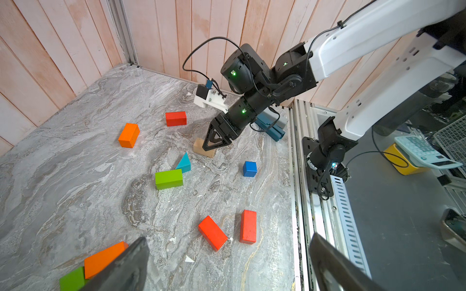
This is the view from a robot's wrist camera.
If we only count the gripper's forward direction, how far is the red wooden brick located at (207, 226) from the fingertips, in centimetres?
16.8
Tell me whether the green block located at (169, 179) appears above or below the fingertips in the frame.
Above
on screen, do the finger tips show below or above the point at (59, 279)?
Above
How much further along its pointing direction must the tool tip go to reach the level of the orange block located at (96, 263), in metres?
0.099
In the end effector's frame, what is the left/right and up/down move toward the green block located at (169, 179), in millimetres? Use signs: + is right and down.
-137, 141
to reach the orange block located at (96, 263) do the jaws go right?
Nope
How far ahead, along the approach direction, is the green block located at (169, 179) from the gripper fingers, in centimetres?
24.4
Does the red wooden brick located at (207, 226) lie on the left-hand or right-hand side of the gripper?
left
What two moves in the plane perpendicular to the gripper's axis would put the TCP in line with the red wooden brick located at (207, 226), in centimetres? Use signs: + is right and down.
-4.3, 19.6
